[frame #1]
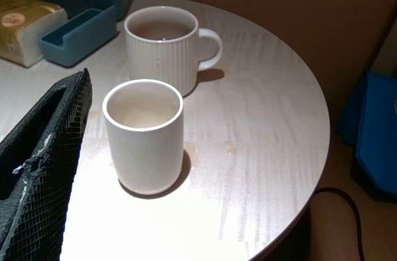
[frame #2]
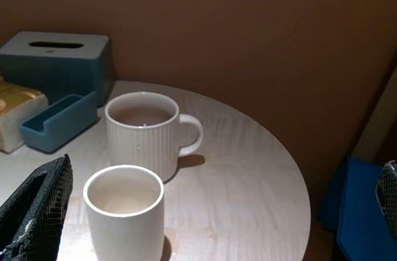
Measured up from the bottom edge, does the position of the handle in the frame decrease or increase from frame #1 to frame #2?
Decrease
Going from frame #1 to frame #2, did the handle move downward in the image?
Yes
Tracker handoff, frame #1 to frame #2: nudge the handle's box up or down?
Down
